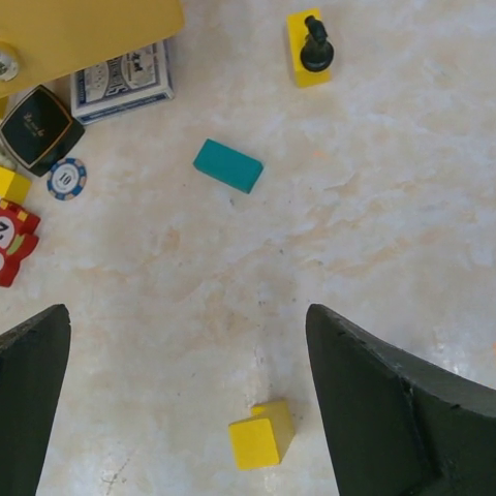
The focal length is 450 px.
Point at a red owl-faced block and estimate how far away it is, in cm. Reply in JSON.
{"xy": [6, 242], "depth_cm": 39.0}
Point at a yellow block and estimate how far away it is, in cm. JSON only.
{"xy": [261, 434], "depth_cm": 24.4}
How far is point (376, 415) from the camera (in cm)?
9.2
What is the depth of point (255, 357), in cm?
32.7
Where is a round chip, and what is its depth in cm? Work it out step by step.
Location: (66, 176)
Endpoints: (66, 158), (66, 199)
Size in the image = 199 - 158 = 41 px
True size ≈ 3.9 cm
Depth = focal length · true size / size in the image = 450 · 3.9 / 41 = 42.8 cm
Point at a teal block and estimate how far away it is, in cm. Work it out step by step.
Location: (219, 160)
Endpoints: (200, 152), (256, 179)
Size in the image = √((256 - 200)² + (179 - 152)²) = 62 px
True size ≈ 5.1 cm
Depth = focal length · true size / size in the image = 450 · 5.1 / 62 = 37.0 cm
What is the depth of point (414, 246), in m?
0.309
